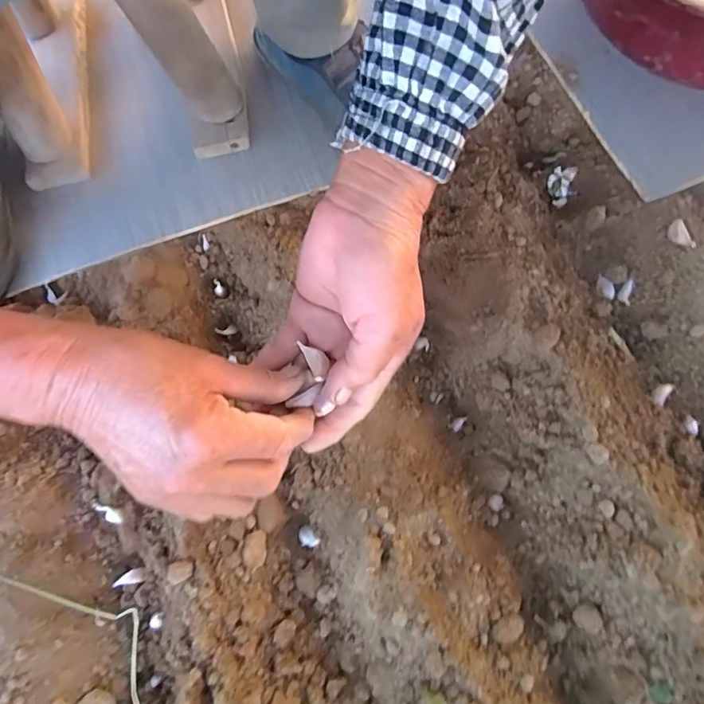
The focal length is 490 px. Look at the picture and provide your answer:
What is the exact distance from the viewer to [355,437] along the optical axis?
0.358 meters

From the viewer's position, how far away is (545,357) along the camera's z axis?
0.356 m

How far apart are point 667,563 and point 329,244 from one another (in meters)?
0.285

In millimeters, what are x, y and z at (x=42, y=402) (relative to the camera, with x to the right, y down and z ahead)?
(-150, 24, 237)

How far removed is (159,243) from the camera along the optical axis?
1.405 ft

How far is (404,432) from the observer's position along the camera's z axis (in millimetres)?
365

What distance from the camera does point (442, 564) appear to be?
33.0 cm

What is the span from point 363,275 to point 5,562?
32.0 cm

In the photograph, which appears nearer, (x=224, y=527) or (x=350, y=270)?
(x=350, y=270)

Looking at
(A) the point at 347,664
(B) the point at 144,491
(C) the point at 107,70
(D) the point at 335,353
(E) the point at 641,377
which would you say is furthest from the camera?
(C) the point at 107,70

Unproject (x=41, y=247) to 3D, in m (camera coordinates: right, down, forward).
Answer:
(-0.278, -0.093, 0.437)

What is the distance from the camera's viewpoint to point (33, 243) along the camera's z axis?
0.437 meters

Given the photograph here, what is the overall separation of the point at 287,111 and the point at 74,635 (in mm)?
464

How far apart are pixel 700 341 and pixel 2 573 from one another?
52.3 centimetres

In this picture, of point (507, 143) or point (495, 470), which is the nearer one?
point (495, 470)

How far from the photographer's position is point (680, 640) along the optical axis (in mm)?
300

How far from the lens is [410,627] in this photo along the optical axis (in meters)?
0.314

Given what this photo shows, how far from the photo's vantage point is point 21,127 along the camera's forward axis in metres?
0.410

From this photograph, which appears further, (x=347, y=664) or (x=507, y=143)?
(x=507, y=143)

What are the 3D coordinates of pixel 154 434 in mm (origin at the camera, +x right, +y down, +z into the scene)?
(-92, 38, 228)

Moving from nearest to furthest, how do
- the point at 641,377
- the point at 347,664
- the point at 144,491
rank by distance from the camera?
the point at 144,491 → the point at 347,664 → the point at 641,377

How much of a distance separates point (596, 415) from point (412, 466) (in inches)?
5.15

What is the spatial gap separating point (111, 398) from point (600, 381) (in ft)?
1.040
